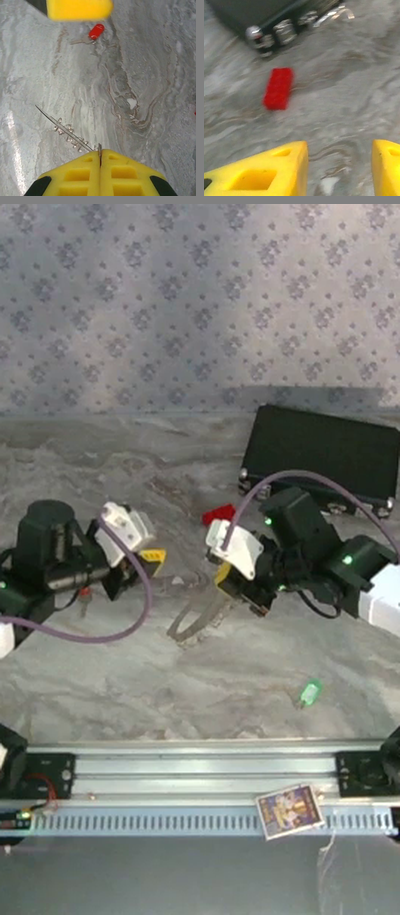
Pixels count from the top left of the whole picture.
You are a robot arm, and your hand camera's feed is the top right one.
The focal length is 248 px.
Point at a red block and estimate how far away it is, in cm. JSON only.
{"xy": [279, 88], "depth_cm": 36.3}
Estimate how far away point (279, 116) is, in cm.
35.5
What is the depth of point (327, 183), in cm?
28.7
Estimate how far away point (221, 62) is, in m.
0.446
